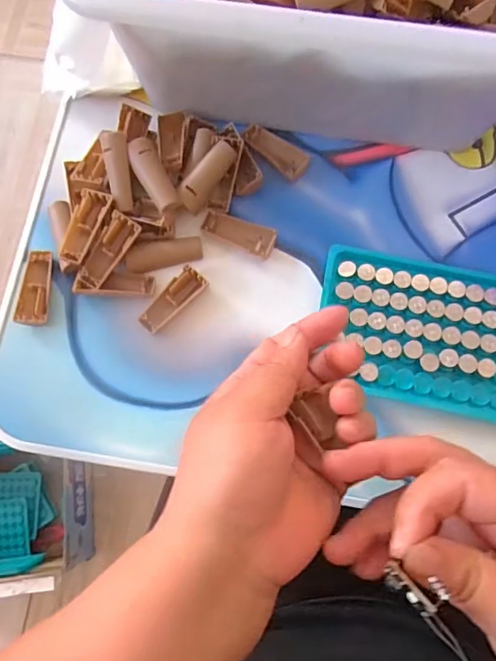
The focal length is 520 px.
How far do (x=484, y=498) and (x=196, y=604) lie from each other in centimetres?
11.7

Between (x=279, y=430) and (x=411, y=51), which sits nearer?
(x=279, y=430)

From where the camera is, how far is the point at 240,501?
0.679 ft

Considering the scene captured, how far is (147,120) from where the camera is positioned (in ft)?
1.18

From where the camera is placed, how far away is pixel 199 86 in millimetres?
352

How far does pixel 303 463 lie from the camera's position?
24.4 centimetres

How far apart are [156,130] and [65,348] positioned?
0.16 meters

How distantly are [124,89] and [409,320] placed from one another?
25.1cm

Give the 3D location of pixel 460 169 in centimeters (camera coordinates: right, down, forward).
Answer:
(14.9, -11.3, 36.8)

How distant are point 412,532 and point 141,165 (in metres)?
0.26

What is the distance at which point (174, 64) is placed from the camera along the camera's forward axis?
0.33 m

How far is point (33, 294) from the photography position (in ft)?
1.10

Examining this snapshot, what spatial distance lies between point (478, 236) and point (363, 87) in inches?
4.85

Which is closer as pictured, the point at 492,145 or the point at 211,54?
the point at 211,54

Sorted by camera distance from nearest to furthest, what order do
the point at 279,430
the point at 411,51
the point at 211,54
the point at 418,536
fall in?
the point at 418,536
the point at 279,430
the point at 411,51
the point at 211,54

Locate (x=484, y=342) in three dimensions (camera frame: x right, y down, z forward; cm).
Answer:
(14.6, 0.7, 32.3)

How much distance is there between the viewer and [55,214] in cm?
35.4

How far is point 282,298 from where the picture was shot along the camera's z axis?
339mm

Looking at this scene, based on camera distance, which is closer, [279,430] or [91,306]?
[279,430]

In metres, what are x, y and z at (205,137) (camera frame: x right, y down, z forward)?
(-0.029, -0.131, 0.356)

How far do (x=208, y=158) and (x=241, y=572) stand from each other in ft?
0.82

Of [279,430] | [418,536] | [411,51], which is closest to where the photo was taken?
[418,536]

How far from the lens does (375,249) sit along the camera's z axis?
34.6 cm
